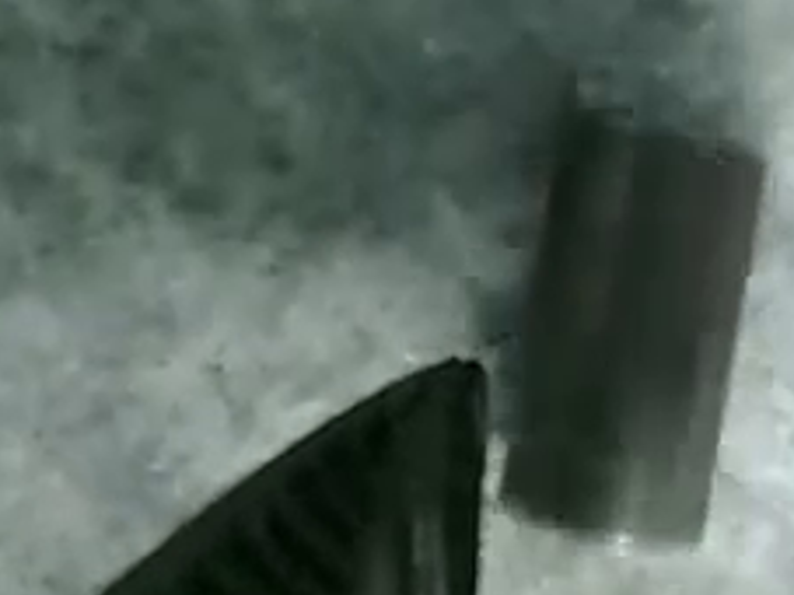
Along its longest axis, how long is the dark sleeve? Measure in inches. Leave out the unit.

1.3

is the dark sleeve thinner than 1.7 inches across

yes

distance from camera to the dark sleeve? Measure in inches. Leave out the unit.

5.1

